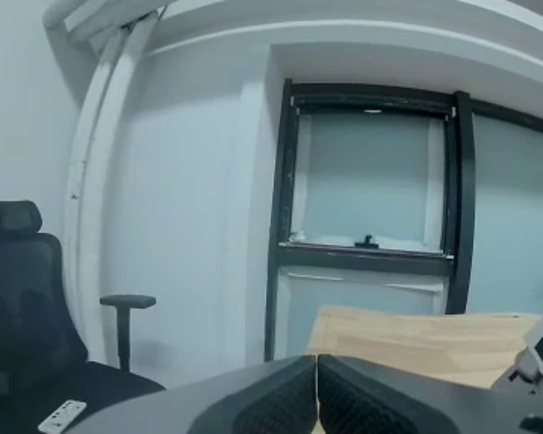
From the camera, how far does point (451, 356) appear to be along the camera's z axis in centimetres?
34.0

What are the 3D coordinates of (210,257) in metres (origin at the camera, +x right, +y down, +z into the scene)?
(-0.244, 0.159, 0.906)

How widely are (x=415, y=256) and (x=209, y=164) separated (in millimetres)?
993

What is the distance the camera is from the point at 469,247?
795 millimetres

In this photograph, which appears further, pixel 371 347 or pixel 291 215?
pixel 291 215

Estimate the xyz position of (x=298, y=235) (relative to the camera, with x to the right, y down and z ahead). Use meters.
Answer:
(0.134, 0.089, 1.126)

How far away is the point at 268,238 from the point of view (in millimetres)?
1068

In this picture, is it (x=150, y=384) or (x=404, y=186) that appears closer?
(x=150, y=384)

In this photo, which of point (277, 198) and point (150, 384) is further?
point (277, 198)

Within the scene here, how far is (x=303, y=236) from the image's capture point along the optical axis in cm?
112.5

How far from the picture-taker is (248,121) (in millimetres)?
892

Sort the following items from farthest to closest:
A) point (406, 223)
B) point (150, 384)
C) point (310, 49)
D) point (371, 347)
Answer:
1. point (406, 223)
2. point (310, 49)
3. point (150, 384)
4. point (371, 347)

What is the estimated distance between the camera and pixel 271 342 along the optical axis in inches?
41.50

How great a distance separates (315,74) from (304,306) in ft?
3.891

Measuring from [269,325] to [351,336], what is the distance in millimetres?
663

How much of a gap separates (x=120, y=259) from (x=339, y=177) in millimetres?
1169

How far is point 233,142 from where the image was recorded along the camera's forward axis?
920mm

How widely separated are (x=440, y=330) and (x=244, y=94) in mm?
1093

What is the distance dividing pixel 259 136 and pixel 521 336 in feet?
3.701

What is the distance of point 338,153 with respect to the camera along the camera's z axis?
1.131 meters

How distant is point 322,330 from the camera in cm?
51.8

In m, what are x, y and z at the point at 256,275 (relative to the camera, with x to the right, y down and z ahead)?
(-0.066, 0.241, 0.926)

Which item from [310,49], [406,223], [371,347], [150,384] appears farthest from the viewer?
[406,223]
